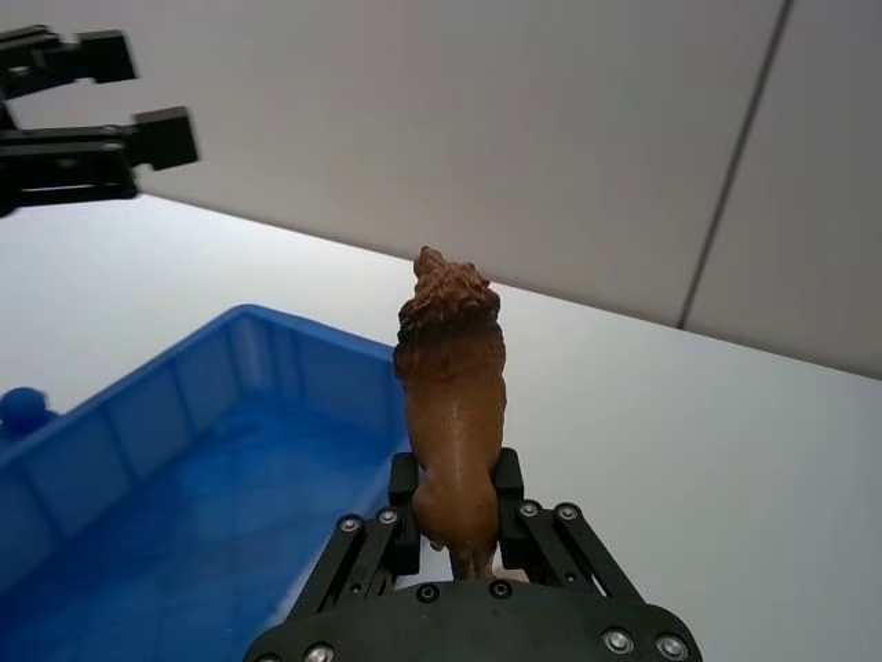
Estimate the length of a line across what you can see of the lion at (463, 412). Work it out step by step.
Physical span ~ 2.9 cm
Opposite edges: (407, 414), (504, 411)
Span in pixels = sqrt((504 - 407)**2 + (414 - 411)**2) = 97 px
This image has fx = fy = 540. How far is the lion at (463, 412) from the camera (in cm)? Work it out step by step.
Depth = focal length * physical span / span in pixels = 540 * 2.9 / 97 = 16.1 cm
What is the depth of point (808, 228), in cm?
42.6
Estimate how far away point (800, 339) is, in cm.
47.2
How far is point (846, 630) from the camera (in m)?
0.279
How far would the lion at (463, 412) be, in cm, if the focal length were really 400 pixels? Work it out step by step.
Depth = focal length * physical span / span in pixels = 400 * 2.9 / 97 = 12.0 cm
